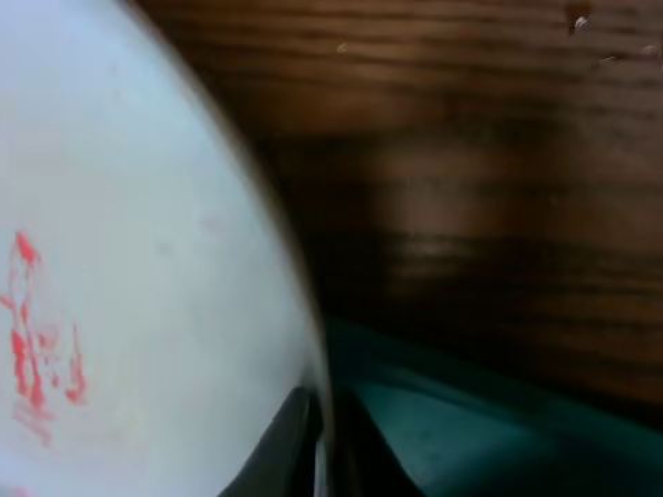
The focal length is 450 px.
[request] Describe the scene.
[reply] A large pale, rounded object with red marks fills the left side, over a dark brown wooden surface with lines running across it. A teal object is at the lower right, and dark gripper tips show at the bottom edge.
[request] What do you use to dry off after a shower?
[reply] A towel.
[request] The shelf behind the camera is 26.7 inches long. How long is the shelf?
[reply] 26.7 inches
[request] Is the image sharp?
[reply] No, it's rather blurry.
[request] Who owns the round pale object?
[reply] Can't tell from the photo.
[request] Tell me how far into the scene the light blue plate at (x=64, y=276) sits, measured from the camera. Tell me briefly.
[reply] About 0.115 m.
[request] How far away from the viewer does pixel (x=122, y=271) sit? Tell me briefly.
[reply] About 0.108 m from the camera.
